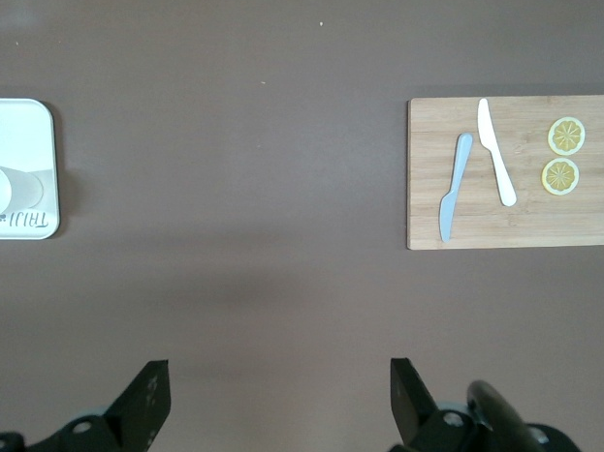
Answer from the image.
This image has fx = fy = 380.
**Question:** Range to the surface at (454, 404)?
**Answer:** 64.2 centimeters.

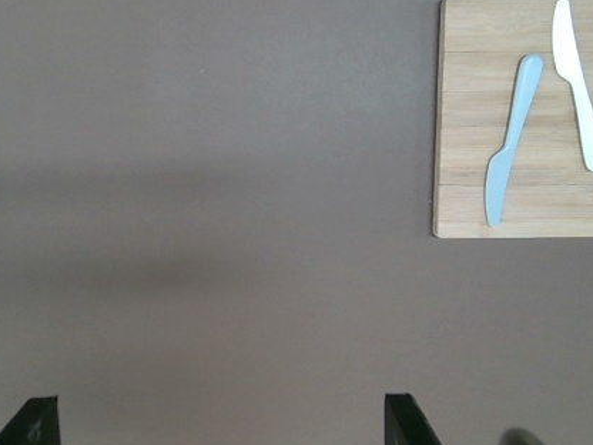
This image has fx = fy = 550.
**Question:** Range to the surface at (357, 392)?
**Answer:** 61.7 centimeters.

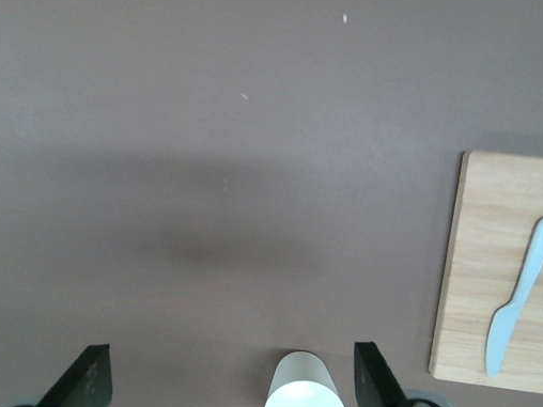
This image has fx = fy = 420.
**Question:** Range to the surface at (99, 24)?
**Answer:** 42.3 centimeters.

